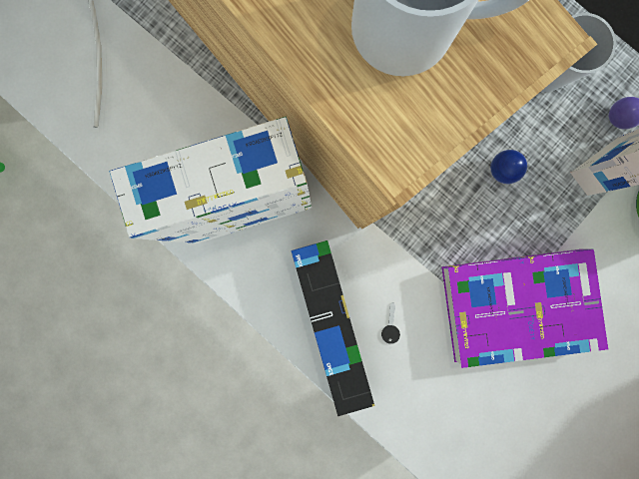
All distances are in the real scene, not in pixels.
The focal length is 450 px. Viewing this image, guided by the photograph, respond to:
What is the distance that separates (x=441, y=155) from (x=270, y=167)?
5.65 inches

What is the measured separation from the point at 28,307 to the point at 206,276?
904 millimetres

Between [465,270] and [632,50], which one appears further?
[632,50]

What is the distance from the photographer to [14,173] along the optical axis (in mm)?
1215

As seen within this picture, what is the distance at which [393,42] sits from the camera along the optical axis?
25.8cm

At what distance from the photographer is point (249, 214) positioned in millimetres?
451

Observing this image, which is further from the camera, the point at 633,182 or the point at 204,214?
the point at 633,182

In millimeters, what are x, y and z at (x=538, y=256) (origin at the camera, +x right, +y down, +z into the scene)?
(270, 22, 548)

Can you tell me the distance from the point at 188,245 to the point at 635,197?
58.7 centimetres

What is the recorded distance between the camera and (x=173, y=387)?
1196 mm

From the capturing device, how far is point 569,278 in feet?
1.796

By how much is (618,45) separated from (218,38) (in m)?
0.518

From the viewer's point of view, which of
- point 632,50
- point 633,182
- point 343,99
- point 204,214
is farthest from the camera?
point 632,50

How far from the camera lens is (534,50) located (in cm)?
30.1

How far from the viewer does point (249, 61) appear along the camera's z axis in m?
0.383

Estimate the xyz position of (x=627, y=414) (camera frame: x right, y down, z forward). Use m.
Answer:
(0.396, 0.225, 0.572)

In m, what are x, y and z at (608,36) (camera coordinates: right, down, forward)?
(0.327, -0.230, 0.503)

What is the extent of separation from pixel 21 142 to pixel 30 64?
765mm

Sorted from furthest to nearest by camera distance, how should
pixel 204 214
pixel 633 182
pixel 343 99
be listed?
pixel 633 182 > pixel 204 214 > pixel 343 99

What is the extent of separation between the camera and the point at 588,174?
549 mm

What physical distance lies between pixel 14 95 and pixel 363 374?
57.8cm

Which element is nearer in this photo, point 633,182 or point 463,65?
point 463,65

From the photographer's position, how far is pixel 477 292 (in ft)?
1.795
